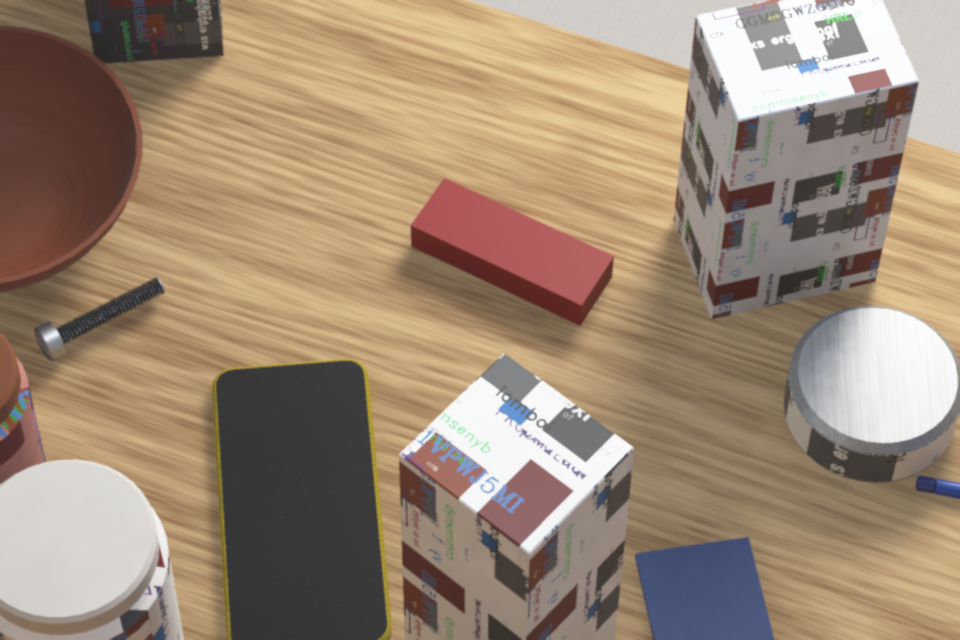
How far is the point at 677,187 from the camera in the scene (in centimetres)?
146.3

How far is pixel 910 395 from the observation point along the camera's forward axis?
1390mm

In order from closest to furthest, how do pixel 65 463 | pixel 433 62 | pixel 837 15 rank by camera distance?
pixel 65 463
pixel 837 15
pixel 433 62

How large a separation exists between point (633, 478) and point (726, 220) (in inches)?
5.26

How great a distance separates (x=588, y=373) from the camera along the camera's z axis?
1.437 metres

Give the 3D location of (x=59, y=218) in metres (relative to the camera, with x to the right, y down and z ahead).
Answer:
(-0.215, -0.052, 1.481)

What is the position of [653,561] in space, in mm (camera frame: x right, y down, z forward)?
(82, 115, 1374)

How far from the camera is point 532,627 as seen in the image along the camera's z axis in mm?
1213

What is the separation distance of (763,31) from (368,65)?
0.904 feet

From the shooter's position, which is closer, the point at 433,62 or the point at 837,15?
the point at 837,15

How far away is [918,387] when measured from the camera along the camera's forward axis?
4.569 ft

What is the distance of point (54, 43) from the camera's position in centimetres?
148.9

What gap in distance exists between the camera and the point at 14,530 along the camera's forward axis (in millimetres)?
1249

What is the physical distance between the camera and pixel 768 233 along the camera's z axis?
1.402 meters

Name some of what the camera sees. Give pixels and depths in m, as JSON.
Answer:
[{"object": "box", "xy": [791, 149], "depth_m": 1.348}, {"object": "bolt", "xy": [93, 319], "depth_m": 1.437}]

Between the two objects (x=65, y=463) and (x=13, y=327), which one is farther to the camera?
(x=13, y=327)

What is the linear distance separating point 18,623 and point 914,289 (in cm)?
49.9

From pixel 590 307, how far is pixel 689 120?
0.369ft
